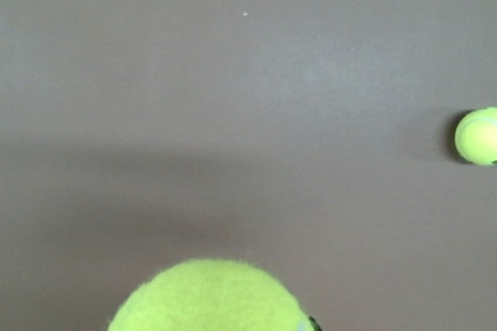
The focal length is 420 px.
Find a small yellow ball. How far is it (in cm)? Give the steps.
Location: (488, 135)
Endpoints: (488, 108), (488, 164)
Size in pixels = 164 - 108 = 56 px
Actual size: about 6.6 cm
Distance from the camera = focal length * actual size / size in pixels = 420 * 6.6 / 56 = 49.5 cm
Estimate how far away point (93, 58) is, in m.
0.506
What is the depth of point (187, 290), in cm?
11.1
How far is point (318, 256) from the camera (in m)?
0.539
